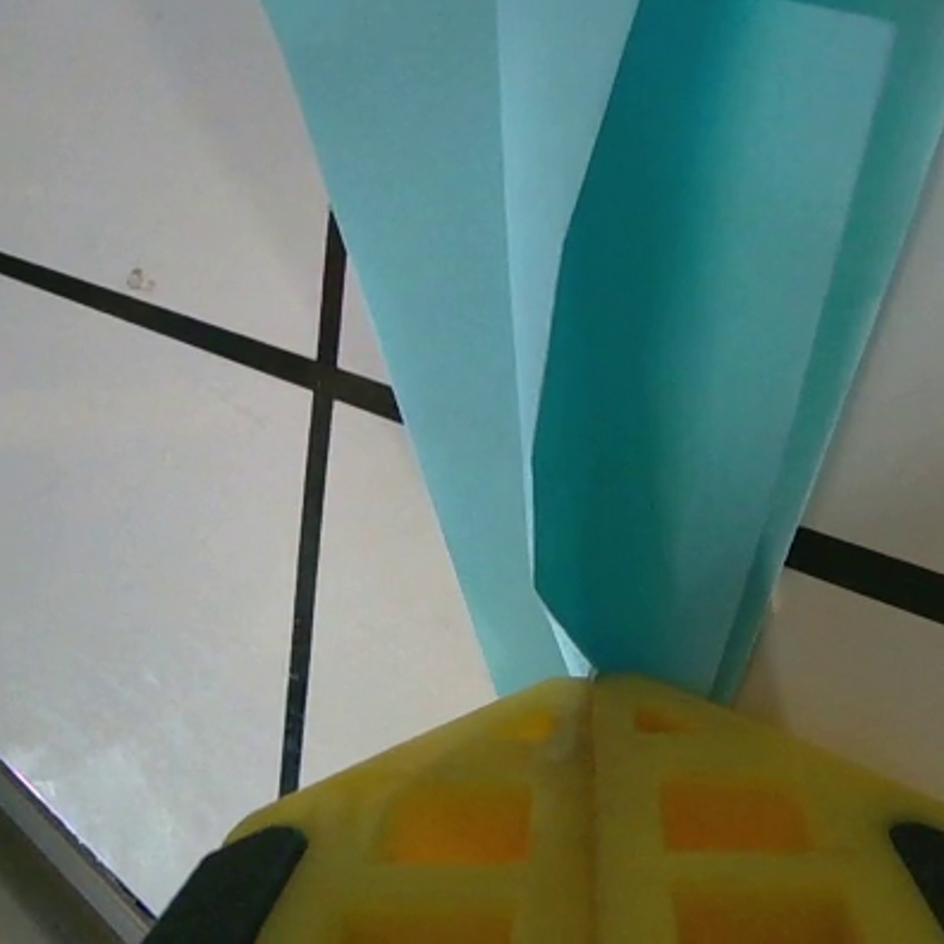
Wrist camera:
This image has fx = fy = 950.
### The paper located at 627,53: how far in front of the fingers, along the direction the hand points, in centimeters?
2.0 cm

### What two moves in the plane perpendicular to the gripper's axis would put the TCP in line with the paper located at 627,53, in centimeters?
right 0.3 cm; up 6.1 cm

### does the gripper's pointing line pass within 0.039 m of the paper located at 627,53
no

